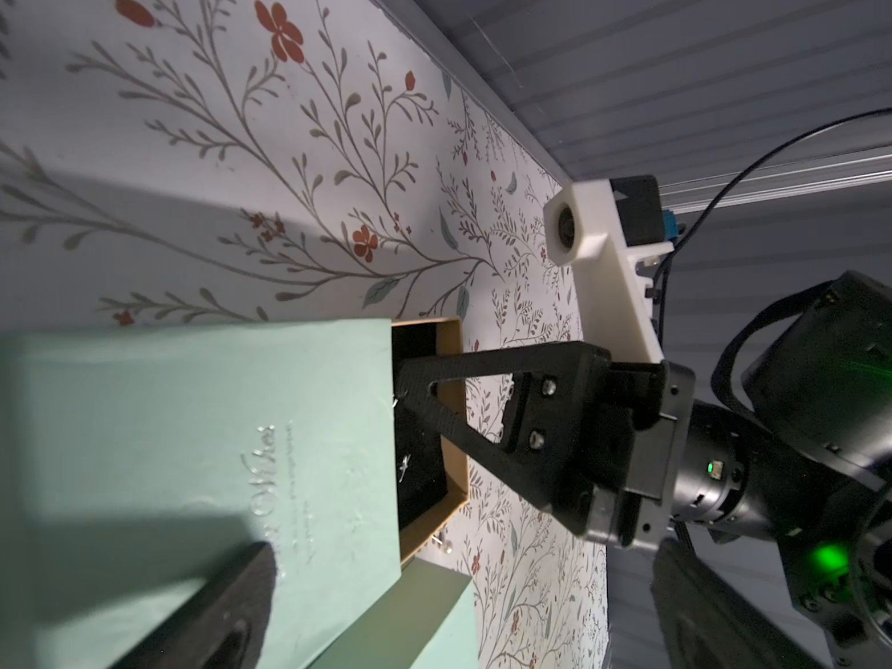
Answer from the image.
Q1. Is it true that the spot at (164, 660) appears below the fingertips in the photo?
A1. Yes.

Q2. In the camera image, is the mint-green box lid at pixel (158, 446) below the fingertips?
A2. No.

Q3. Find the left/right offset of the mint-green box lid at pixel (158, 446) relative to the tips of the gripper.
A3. 6.1cm to the left.

